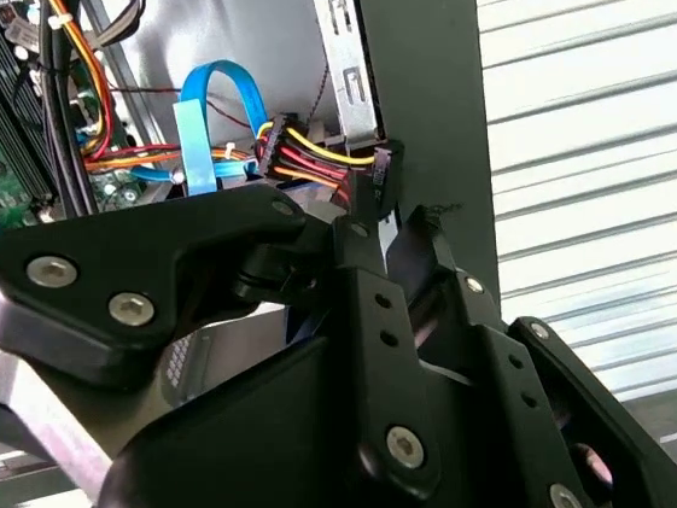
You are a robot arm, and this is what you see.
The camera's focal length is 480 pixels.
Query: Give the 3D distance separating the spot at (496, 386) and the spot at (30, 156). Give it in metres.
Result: 0.324
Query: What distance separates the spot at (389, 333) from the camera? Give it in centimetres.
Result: 8.5
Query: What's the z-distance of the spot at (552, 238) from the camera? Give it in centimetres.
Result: 39.5
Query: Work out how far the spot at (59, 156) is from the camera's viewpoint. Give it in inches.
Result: 9.6
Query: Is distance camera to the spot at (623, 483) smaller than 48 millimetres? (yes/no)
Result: no
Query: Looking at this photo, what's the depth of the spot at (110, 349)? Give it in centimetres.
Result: 6.4
